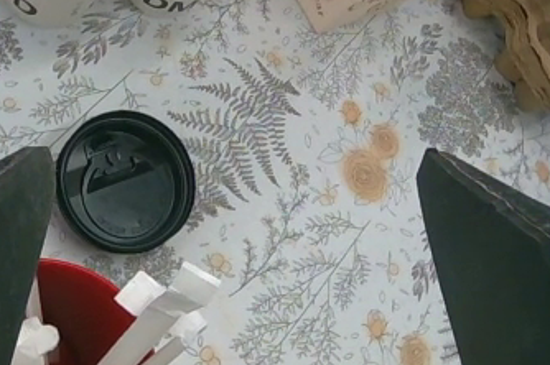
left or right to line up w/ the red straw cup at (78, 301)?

Left, as far as I can tell.

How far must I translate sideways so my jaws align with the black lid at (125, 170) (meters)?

From here, 0.076 meters to the left.

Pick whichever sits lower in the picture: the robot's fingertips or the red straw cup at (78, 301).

The red straw cup at (78, 301) is lower in the picture.

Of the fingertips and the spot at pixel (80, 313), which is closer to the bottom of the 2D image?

The spot at pixel (80, 313) is nearer the bottom of the 2D image than the fingertips.

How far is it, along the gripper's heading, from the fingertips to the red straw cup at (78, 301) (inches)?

1.1 inches.

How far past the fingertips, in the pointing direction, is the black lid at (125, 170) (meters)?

Estimated 0.147 meters.

